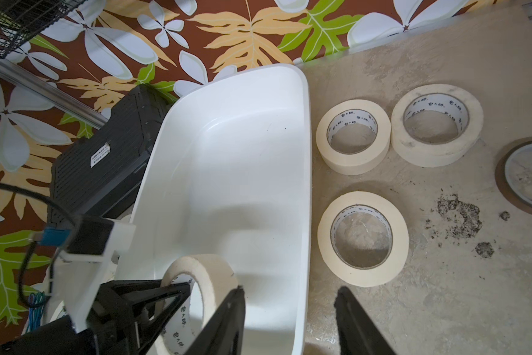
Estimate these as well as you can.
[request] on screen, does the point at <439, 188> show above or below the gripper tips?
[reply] Above
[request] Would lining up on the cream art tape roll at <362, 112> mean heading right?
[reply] Yes
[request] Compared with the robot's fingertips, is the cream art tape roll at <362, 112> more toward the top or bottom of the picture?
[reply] Top
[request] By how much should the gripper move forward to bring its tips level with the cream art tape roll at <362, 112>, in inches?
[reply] 11.7 in
